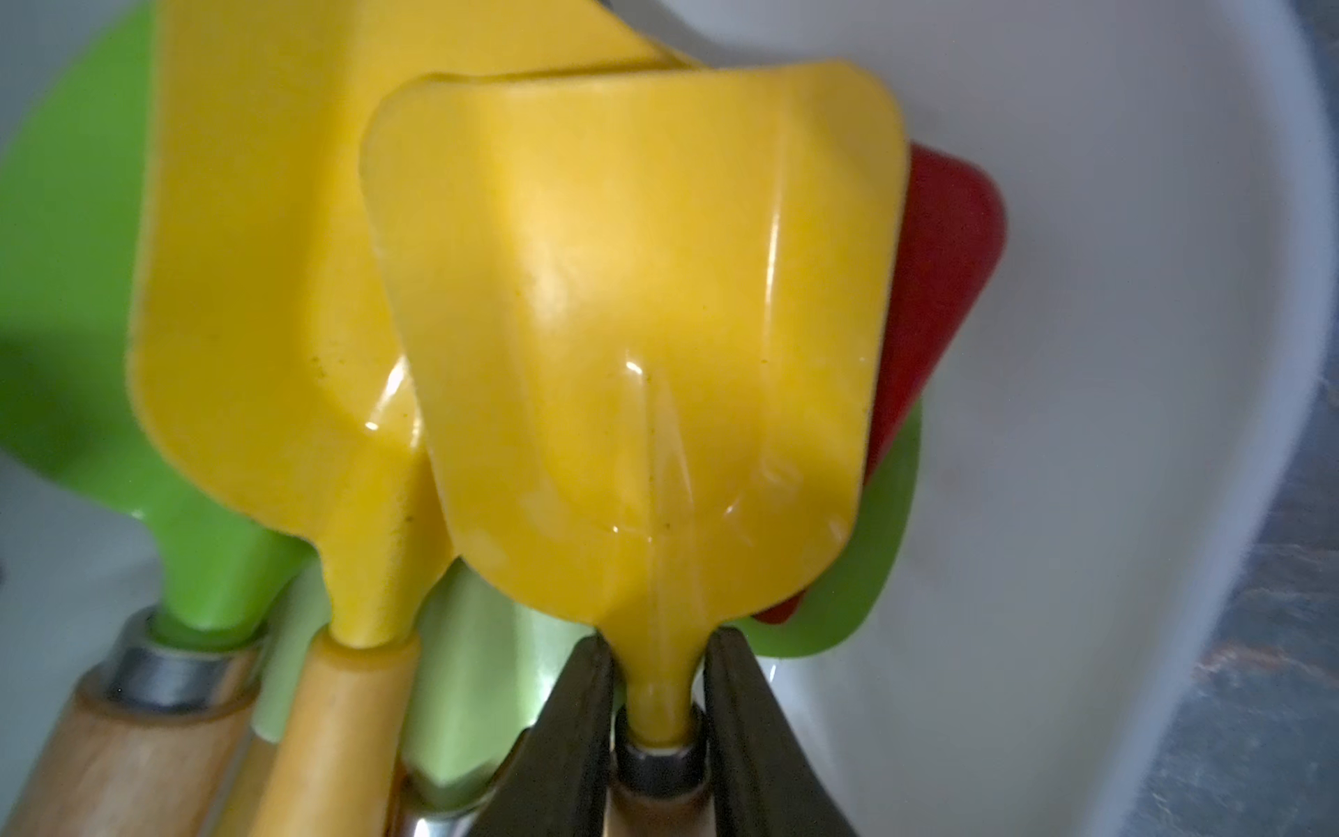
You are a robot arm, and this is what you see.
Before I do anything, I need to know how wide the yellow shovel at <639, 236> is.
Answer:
About 7.3 cm.
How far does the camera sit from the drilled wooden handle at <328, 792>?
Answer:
About 8.3 cm.
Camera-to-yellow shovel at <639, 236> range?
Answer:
About 7.1 cm.
